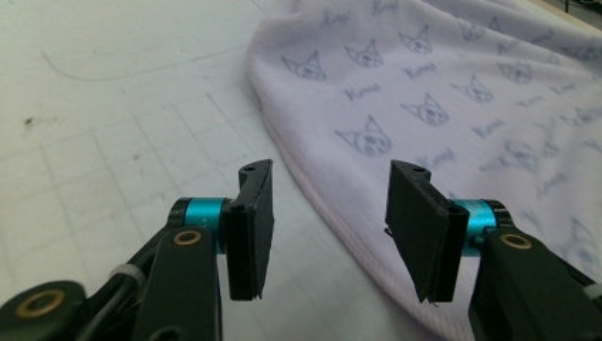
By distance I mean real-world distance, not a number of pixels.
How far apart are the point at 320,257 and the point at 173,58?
5.72 inches

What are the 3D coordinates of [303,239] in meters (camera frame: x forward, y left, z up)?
(0.129, -0.001, -0.029)

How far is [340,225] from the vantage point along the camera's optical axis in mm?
136

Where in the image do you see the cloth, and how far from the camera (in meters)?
(455, 107), 0.200 meters

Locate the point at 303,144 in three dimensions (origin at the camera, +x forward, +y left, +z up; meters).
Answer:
(0.152, -0.001, 0.013)

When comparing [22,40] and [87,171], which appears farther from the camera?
[22,40]

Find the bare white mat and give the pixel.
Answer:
[112, 121]

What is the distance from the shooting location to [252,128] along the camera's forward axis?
0.530 feet

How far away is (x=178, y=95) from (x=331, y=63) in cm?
9.4

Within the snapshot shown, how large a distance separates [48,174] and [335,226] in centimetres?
12.2

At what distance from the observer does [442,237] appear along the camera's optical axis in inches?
2.74

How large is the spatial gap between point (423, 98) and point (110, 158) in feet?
0.591

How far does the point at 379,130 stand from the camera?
0.563ft

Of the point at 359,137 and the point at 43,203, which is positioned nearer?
the point at 43,203

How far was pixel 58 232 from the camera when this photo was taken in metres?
0.113

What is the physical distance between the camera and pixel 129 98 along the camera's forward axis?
15.9 centimetres

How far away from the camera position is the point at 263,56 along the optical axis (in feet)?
0.589

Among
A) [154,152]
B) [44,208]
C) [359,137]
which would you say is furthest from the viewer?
[359,137]

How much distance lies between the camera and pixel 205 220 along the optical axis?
0.252 feet
